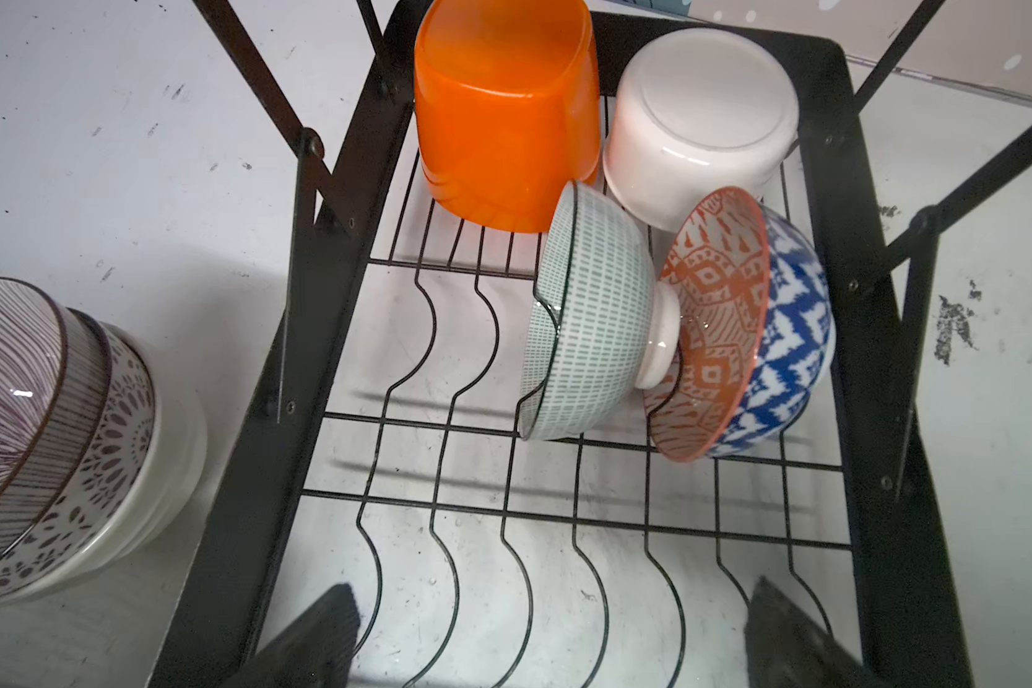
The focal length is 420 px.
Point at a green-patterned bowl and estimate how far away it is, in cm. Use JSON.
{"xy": [602, 298], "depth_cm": 14.9}
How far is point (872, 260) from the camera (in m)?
0.21
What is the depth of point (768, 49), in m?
0.26
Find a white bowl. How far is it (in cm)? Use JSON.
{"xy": [705, 122], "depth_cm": 22.3}
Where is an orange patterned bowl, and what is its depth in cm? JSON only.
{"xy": [717, 274], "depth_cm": 22.8}
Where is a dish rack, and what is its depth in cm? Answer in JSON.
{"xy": [573, 561], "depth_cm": 21.5}
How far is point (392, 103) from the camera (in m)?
0.26
